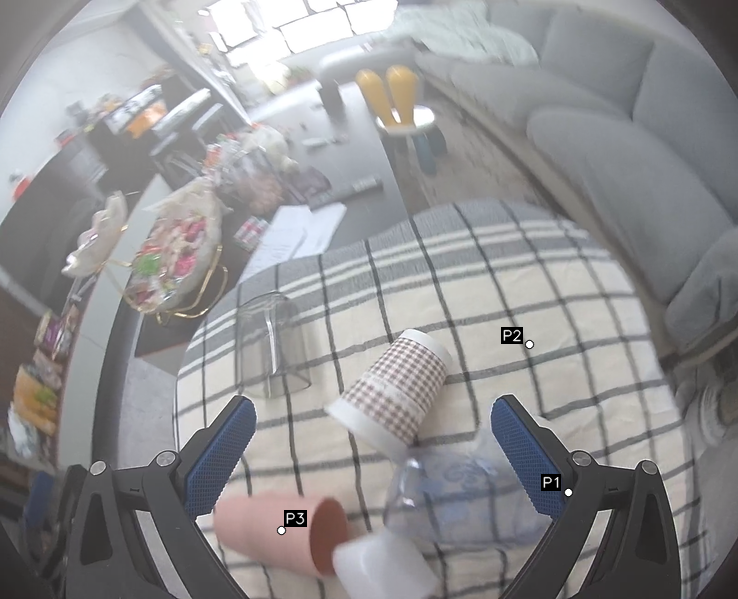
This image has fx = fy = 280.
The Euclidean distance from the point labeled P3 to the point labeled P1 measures 18.5 centimetres.
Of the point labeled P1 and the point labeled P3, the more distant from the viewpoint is the point labeled P3.
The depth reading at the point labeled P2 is 23.7 centimetres.
